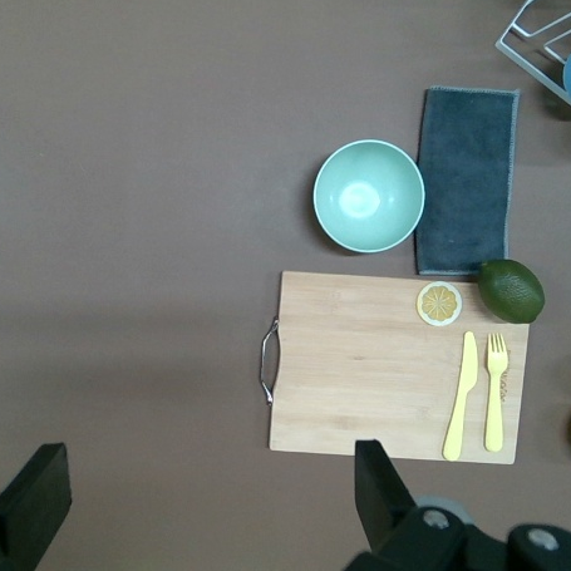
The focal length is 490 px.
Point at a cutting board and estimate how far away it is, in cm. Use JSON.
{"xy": [365, 370], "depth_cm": 62.5}
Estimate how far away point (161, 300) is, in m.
0.628
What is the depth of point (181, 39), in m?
0.607
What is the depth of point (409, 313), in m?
0.621
